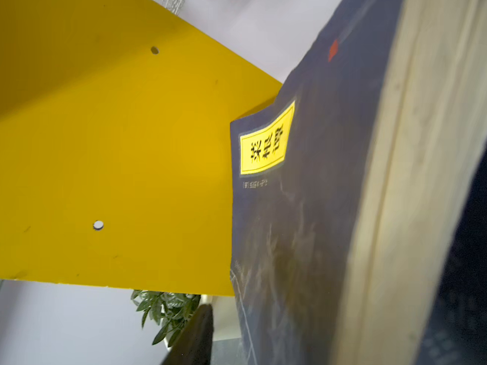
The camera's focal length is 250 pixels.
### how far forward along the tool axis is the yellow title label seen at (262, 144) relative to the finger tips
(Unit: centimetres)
10.0

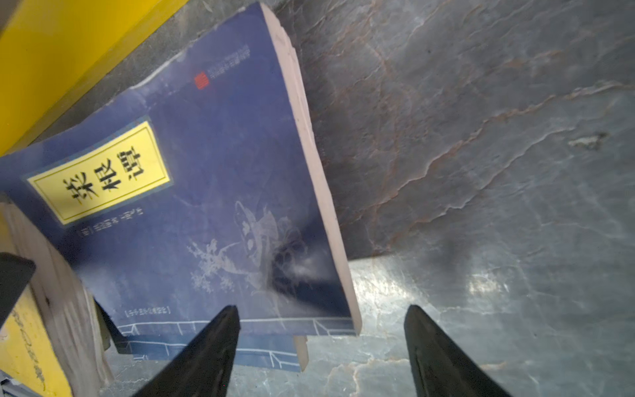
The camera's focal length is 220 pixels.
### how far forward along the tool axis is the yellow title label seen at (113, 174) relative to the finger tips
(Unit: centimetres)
5.6

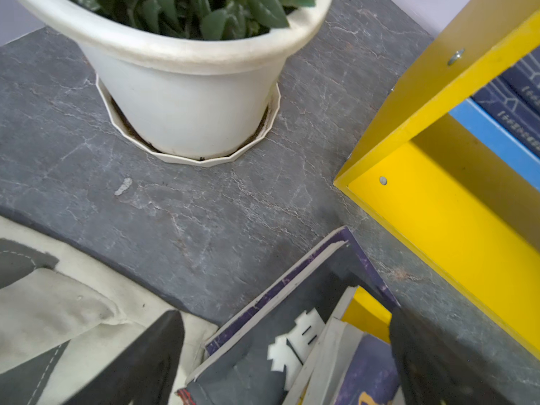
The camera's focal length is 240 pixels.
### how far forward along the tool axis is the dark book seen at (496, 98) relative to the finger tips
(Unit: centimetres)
6.8

